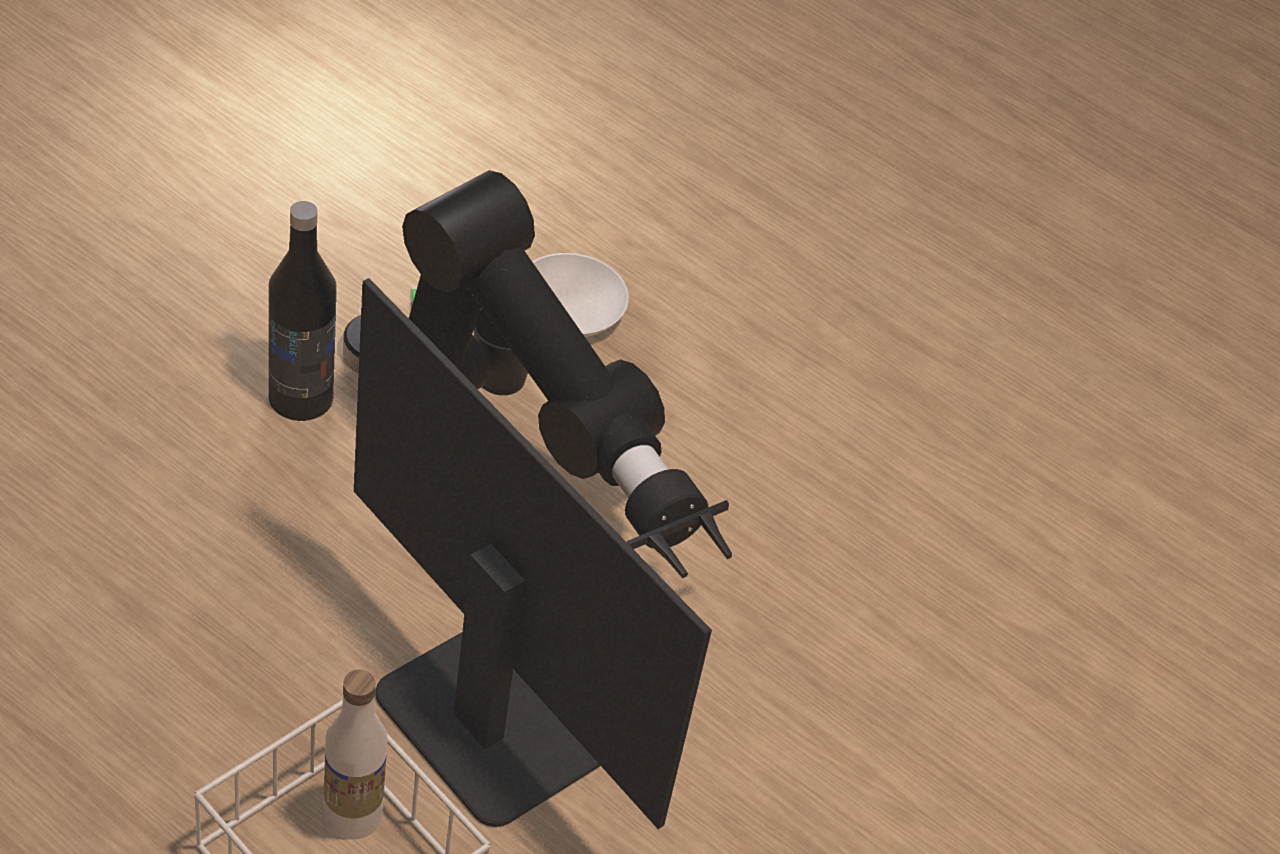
The point at (605,295) and the bottle at pixel (302,324) sit about 1.5 ft from each other.
From where the picture was taken, the bottle at pixel (302,324) is about 8.2 ft away.
The distance from the camera to the monitor at pixel (516,597) is 7.1 ft.
